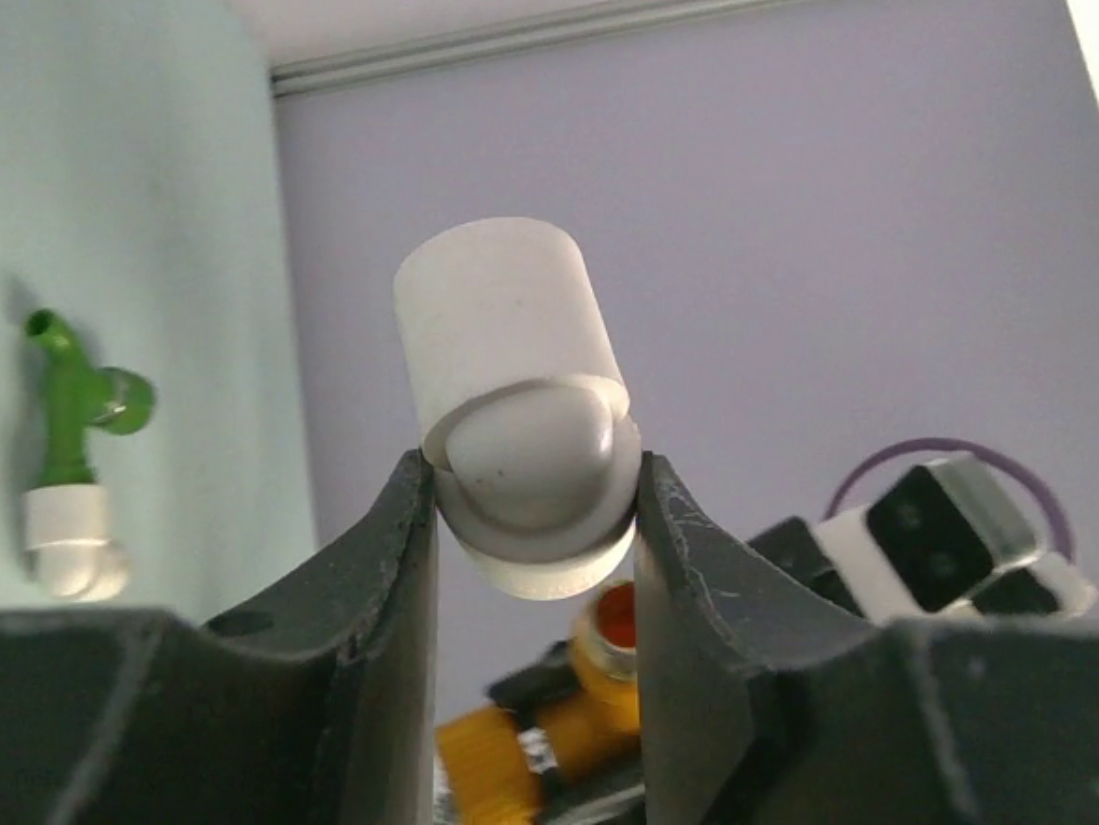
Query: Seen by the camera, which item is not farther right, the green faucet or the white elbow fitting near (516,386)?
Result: The green faucet
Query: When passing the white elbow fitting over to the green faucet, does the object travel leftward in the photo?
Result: Yes
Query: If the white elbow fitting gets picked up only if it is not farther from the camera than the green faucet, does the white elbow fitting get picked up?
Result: Yes
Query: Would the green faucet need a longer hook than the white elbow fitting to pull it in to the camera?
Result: Yes
